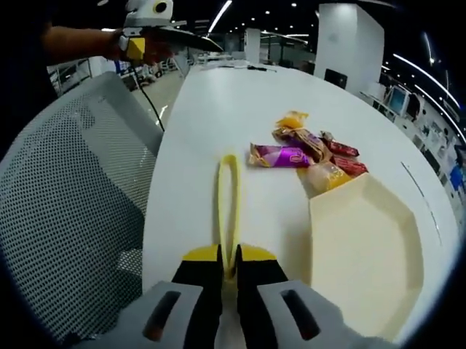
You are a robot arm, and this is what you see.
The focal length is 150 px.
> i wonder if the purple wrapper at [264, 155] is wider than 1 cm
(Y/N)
Y
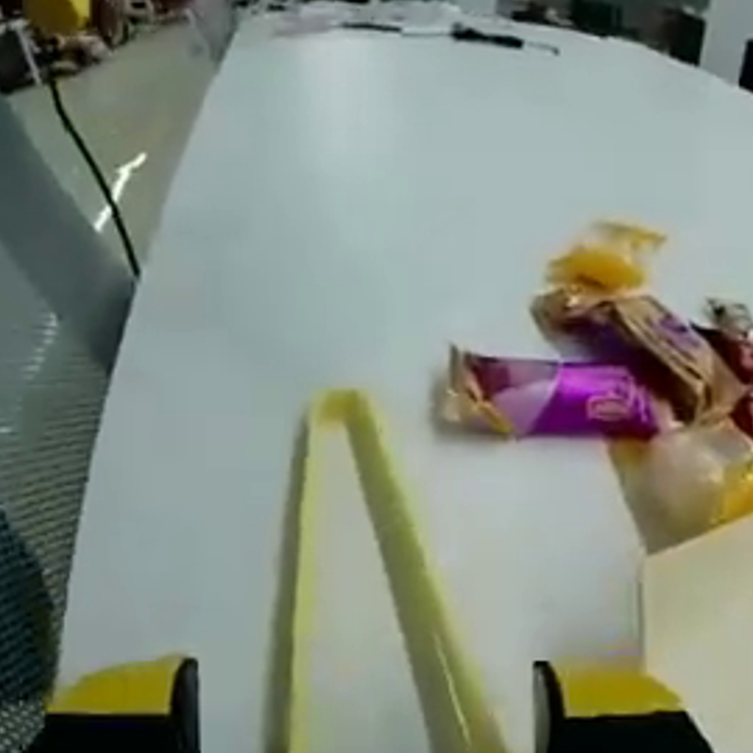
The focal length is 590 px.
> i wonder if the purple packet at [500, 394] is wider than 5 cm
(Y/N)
N
